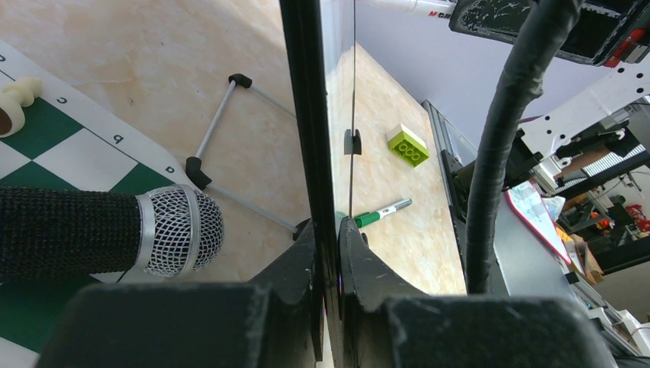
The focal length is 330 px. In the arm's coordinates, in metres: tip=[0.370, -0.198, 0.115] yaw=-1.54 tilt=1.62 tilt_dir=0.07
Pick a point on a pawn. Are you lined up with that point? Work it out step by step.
Pawn: at (21, 91)
Where the gripper would land if lowered vertically: (227, 305)
Offset right in the picture ≈ -0.151 m
Offset up in the picture ≈ 0.071 m
Picture right, in the arm's axes = (cos(yaw), sin(yaw)) = (cos(-1.54), sin(-1.54)) = (0.031, -1.000)
Picture up, in the arm's axes = (-sin(yaw), cos(yaw)) = (1.000, 0.031)
Move = offset right × picture right + offset up × picture up = -0.151 × (0.031, -1.000) + 0.071 × (1.000, 0.031) = (0.066, 0.153) m
Target = tip + move = (0.370, -0.198) + (0.066, 0.153) = (0.436, -0.045) m
Distance to move = √(0.066² + 0.153²) = 0.167 m
Lined up (within 0.02 m)? 0.167 ≥ 0.02, so no
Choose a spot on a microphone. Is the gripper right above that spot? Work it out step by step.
Microphone: at (75, 233)
Where the gripper would land if lowered vertically: (227, 305)
Offset right in the picture ≈ -0.089 m
Offset up in the picture ≈ -0.009 m (as if seen from straight overhead; perspective puts the point's pixel above the landing spot)
Picture right, in the arm's axes = (cos(yaw), sin(yaw)) = (cos(-1.54), sin(-1.54)) = (0.031, -1.000)
Picture up, in the arm's axes = (-sin(yaw), cos(yaw)) = (1.000, 0.031)
Move = offset right × picture right + offset up × picture up = -0.089 × (0.031, -1.000) + (-0.009) × (1.000, 0.031) = (-0.012, 0.089) m
Target = tip + move = (0.370, -0.198) + (-0.012, 0.089) = (0.358, -0.109) m
Distance to move = √((-0.012)² + 0.089²) = 0.090 m
Lined up (within 0.02 m)? 0.090 ≥ 0.02, so no
